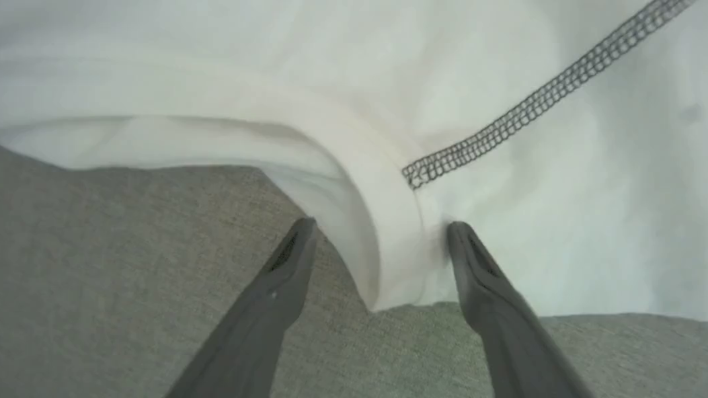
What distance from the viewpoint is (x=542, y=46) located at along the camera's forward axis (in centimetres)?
10.7

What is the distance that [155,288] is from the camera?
128mm

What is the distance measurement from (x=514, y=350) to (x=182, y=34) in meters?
0.128

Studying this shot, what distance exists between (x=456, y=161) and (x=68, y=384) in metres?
0.177

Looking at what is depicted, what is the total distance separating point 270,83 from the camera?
0.354 ft

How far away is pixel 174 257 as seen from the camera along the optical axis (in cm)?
12.7

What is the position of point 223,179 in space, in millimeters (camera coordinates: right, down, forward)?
(-48, -7, 124)

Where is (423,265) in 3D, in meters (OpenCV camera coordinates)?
(0.024, 0.023, 0.112)

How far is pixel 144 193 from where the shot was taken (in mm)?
126

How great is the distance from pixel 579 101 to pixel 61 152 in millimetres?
178

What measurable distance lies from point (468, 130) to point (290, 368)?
11.1cm

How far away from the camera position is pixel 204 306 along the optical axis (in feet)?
0.420

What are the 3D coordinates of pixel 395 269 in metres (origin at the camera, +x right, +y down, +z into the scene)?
(0.014, 0.024, 0.111)

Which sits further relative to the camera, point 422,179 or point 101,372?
point 101,372

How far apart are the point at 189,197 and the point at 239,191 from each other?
1.9 centimetres

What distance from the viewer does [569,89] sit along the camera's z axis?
0.356 ft

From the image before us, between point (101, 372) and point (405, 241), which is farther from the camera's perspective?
point (101, 372)

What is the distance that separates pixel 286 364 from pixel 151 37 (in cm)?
12.5

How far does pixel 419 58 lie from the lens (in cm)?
10.6

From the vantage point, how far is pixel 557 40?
0.107m

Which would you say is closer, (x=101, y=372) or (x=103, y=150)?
(x=103, y=150)
